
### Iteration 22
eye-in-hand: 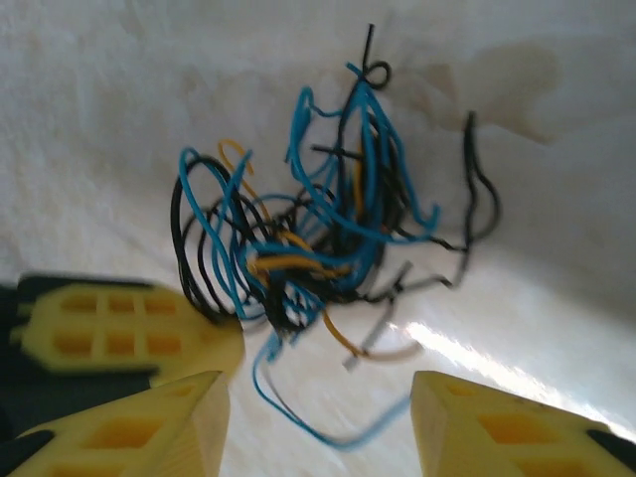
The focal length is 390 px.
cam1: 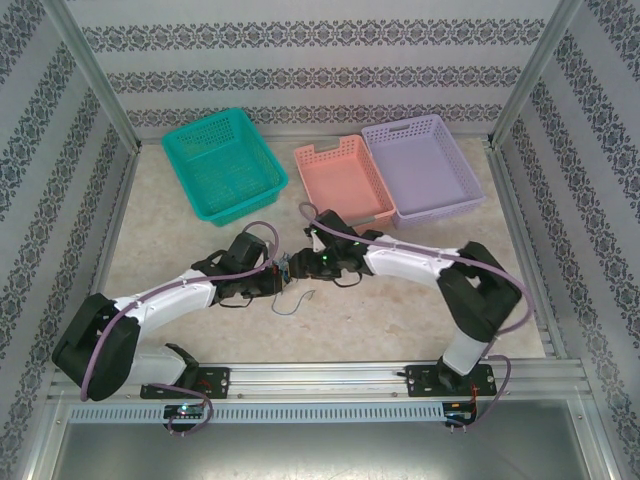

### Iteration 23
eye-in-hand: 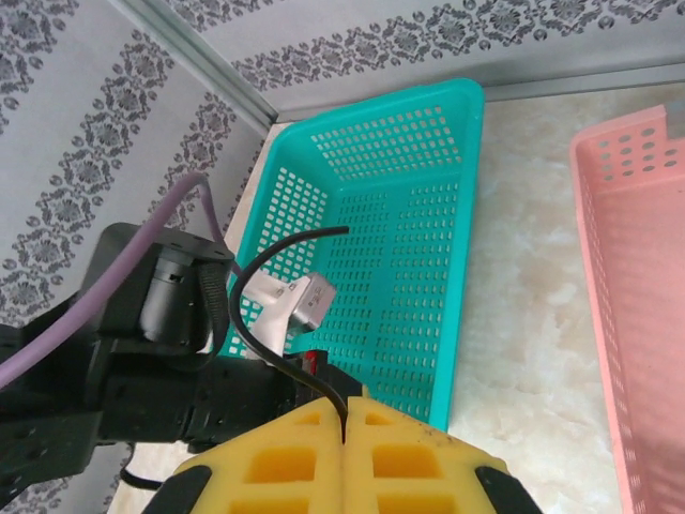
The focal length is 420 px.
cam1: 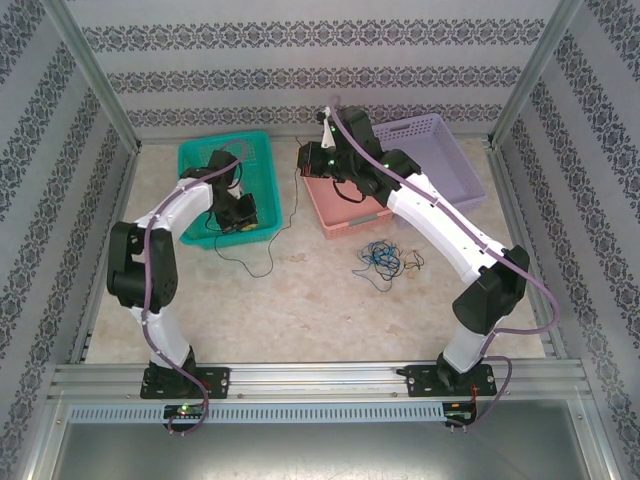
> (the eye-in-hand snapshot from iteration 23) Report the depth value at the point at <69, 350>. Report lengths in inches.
8.2
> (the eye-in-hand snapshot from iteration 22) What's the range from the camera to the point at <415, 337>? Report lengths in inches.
5.8
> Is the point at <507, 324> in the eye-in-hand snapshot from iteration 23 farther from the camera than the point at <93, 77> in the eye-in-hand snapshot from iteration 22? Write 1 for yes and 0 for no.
1
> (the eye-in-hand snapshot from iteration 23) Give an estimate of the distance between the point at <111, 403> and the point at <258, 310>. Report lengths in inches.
10.2
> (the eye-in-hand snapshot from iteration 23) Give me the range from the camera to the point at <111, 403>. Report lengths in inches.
8.4
